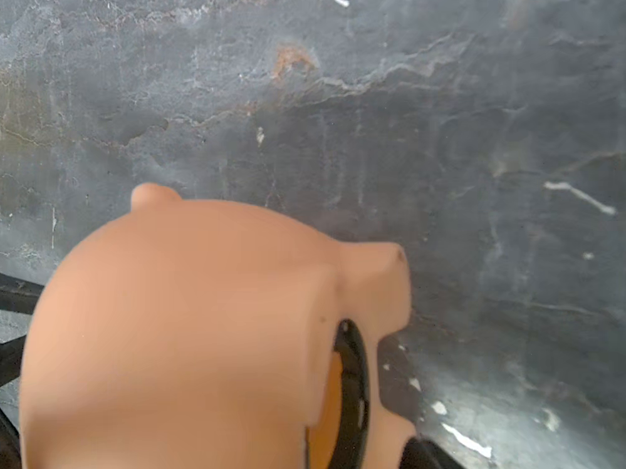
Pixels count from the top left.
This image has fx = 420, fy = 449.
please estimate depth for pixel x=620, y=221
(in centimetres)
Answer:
12.9 centimetres.
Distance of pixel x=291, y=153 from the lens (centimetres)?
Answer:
16.7 centimetres.
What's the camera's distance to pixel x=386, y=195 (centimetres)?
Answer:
15.2 centimetres.
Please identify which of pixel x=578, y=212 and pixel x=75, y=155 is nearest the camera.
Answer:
Pixel x=578, y=212.
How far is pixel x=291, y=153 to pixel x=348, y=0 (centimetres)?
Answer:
5.3 centimetres.
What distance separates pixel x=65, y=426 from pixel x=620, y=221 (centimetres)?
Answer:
14.0 centimetres.
